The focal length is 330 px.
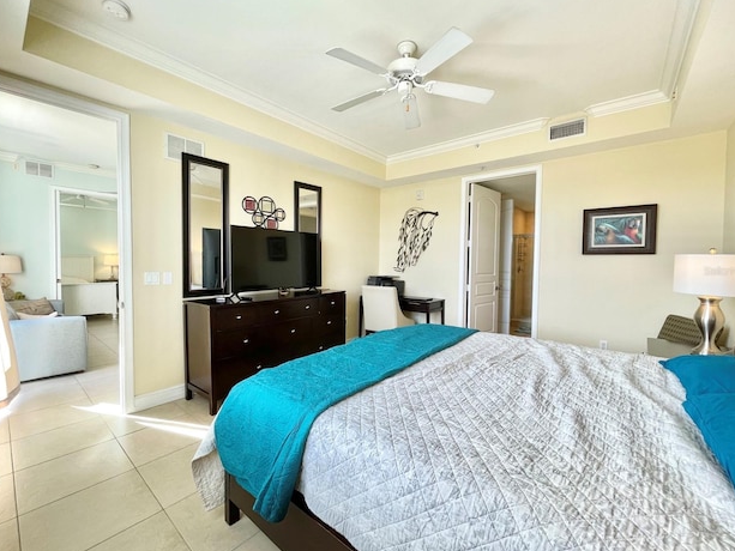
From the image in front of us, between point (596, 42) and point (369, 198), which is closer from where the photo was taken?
point (596, 42)

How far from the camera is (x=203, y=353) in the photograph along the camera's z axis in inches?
108

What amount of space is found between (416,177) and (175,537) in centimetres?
420

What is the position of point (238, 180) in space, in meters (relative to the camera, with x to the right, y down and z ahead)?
(-1.31, -0.97, 3.27)

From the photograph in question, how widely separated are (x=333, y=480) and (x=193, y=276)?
2523 millimetres

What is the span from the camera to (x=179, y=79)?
249 cm

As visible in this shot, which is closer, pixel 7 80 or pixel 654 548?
pixel 654 548

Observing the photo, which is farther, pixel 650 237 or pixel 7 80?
pixel 650 237

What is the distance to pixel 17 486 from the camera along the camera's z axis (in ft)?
5.95

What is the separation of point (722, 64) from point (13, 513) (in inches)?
177

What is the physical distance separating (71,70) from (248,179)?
151 centimetres

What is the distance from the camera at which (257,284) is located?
10.5 ft

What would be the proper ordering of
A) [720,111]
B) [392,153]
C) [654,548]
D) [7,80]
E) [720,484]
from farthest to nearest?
[392,153]
[720,111]
[7,80]
[720,484]
[654,548]

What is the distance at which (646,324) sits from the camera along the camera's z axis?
321 centimetres

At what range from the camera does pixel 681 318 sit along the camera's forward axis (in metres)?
2.82

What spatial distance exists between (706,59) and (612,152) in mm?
1595

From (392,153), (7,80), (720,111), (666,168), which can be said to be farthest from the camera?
(392,153)

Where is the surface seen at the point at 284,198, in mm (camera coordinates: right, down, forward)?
(-954, -891, 3724)

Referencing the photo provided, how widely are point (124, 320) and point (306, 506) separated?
229 cm

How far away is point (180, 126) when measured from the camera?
284cm

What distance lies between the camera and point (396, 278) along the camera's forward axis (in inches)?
191

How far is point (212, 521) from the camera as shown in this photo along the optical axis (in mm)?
1624

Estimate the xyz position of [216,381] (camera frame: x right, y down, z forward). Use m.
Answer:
(-1.23, 0.86, 2.67)
